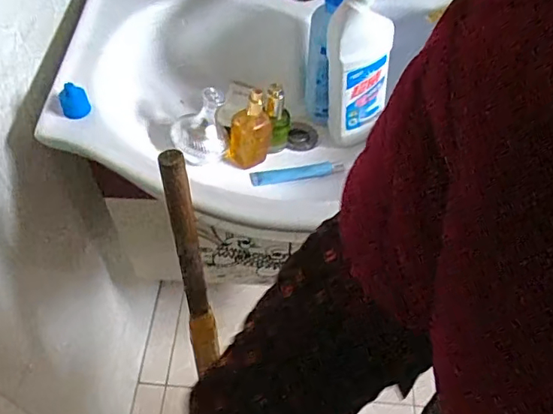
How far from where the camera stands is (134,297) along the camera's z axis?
1.139m

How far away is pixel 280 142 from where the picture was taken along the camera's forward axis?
0.779m

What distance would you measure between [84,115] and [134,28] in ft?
0.606

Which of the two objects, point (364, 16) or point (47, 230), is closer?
point (364, 16)

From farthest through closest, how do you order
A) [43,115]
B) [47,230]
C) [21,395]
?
[47,230], [21,395], [43,115]

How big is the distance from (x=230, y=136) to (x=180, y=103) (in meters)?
0.136

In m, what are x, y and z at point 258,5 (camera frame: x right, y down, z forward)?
(-0.027, -0.298, 0.786)

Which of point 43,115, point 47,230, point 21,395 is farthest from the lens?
point 47,230

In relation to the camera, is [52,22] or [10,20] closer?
[10,20]

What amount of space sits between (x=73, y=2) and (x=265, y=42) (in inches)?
11.87

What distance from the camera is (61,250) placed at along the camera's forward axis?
920 millimetres

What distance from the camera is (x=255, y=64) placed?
2.713 feet

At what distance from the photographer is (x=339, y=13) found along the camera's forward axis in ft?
2.033

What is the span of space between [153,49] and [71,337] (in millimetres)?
480

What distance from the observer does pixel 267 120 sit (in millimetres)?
722

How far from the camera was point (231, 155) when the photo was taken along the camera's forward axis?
74.4cm

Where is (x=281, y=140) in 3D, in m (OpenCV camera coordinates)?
(0.007, -0.097, 0.777)

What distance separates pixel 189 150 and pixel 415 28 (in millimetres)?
360

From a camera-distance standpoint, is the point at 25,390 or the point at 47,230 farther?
the point at 47,230

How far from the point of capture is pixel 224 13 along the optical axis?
791 millimetres

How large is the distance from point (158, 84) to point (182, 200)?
306 millimetres

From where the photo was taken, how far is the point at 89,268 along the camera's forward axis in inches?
38.99

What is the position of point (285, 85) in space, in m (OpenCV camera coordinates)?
(0.015, -0.197, 0.860)
